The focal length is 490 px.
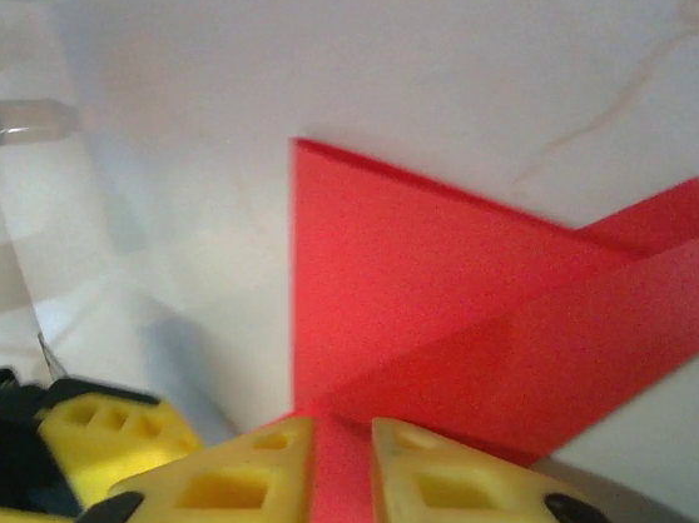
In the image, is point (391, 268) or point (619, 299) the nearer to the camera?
point (619, 299)

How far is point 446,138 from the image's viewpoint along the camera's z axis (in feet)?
0.26

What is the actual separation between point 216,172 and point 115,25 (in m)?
0.07

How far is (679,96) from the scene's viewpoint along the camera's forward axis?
0.181ft

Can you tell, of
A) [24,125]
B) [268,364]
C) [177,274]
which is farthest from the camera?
[24,125]

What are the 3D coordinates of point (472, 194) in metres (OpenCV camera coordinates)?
(0.020, -0.011, 0.079)

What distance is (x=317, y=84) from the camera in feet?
0.32

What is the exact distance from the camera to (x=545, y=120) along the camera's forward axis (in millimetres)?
67

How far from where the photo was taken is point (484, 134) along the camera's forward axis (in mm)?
74

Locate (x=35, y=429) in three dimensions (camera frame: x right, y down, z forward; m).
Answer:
(-0.106, 0.057, 0.162)

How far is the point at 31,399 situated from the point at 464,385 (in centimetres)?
15.9

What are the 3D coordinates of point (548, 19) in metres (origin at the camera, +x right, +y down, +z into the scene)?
(0.025, -0.031, 0.063)

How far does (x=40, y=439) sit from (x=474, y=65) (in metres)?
0.18

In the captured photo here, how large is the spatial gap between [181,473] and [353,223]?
0.183 feet

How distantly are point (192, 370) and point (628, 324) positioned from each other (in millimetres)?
184

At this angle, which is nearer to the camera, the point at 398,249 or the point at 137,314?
the point at 398,249

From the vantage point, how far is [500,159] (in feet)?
0.24

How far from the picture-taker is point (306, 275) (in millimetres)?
120

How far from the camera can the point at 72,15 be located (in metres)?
0.20

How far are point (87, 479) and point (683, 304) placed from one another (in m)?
0.19

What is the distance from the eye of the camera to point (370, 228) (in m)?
0.10

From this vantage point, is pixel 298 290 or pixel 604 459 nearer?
pixel 604 459

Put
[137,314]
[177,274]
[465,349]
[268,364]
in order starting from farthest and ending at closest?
1. [137,314]
2. [177,274]
3. [268,364]
4. [465,349]
